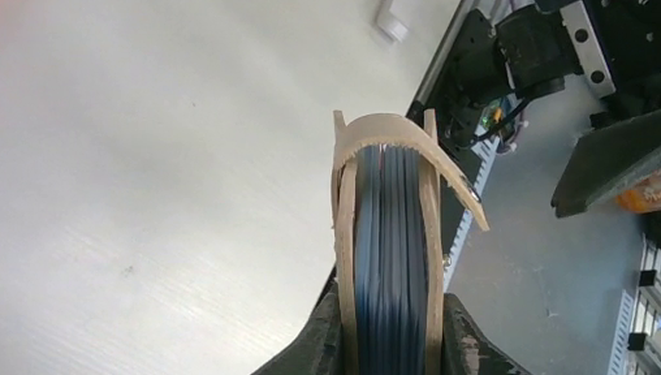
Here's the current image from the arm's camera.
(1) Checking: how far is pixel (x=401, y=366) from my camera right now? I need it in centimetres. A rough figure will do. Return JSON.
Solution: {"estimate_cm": 12}
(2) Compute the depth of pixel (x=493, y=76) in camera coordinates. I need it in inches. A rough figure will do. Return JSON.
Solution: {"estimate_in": 23}
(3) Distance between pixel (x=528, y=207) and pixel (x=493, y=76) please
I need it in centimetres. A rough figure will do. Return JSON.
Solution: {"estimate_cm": 19}
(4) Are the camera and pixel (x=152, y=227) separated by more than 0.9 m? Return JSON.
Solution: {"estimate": false}
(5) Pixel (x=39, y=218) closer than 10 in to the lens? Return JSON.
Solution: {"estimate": false}
